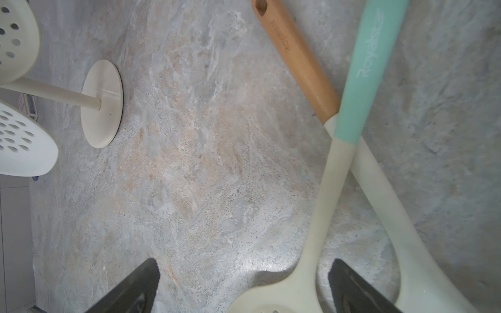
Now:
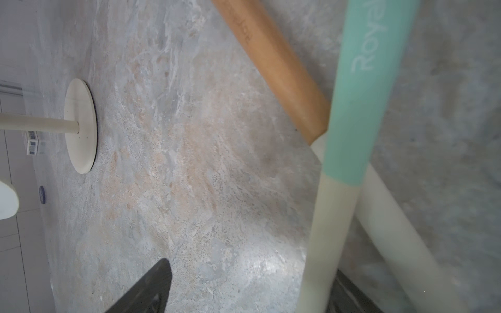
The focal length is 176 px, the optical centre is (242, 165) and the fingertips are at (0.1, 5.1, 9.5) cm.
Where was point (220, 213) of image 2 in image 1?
[246, 177]
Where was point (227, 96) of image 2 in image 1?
[260, 88]
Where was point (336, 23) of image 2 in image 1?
[345, 48]
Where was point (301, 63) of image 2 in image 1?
[323, 70]
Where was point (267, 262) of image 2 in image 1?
[282, 211]
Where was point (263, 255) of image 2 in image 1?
[280, 206]
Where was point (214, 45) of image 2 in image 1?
[253, 49]
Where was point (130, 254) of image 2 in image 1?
[147, 220]
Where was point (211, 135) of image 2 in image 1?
[243, 116]
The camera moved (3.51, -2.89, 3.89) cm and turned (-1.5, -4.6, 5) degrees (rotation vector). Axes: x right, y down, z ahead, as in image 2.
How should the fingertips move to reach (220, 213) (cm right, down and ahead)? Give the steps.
Same point in image 1: (246, 177)
Lens distortion: small
With the camera's turn undone = (246, 177) rotated by (1.5, 4.6, -5) degrees = (261, 171)
Shift in y = 171 - 213 = -42 px
Pixels from centre = 171 - 165 = 6 px
Depth = (focal length * move down - pixels from centre * move ahead) / shift = (176 * (-2.89) - 6 * 3.89) / (-42) = (-508.64 - 23.34) / (-42) = -531.98 / (-42) = 12.7 cm
Right of the camera: about -1.6 cm
Down from the camera: about 3.2 cm
From the fingertips = (right, down, depth) - fingertips = (-1.6, 3.2, 12.7) - (0.1, 5.1, 9.5) = (-1.7, -1.9, 3.2) cm
Would closing now pinch that exact spot? no
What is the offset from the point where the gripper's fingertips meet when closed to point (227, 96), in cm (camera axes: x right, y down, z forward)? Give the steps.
Same point in image 1: (260, 88)
Lens distortion: small
With the camera's turn undone = (260, 88) rotated by (1.5, 4.6, -5) degrees = (268, 80)
Shift in x = 268 - 227 = 41 px
Pixels from centre = 268 - 242 = 26 px
Depth = (focal length * move right - pixels from centre * move ahead) / shift = (176 * 3.51 - 26 * 3.89) / 41 = (617.76 - 101.14) / 41 = 516.62 / 41 = 12.6 cm
Right of the camera: about -1.1 cm
Down from the camera: about -4.6 cm
From the fingertips = (right, down, depth) - fingertips = (-1.1, -4.6, 12.6) - (0.1, 5.1, 9.5) = (-1.2, -9.7, 3.1) cm
Would closing now pinch that exact spot? no
